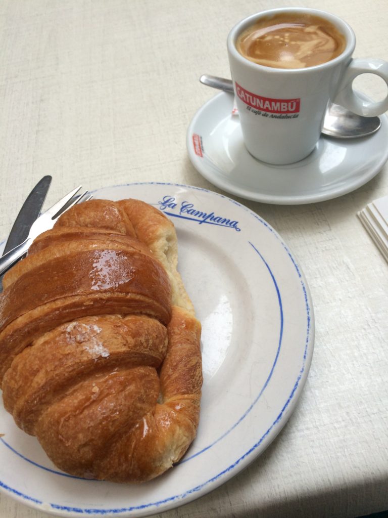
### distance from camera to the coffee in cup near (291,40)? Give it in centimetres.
37.5 cm

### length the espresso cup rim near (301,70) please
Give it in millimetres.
71 mm

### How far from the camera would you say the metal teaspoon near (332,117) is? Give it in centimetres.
40.8 cm

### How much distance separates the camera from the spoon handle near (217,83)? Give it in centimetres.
43.0 cm

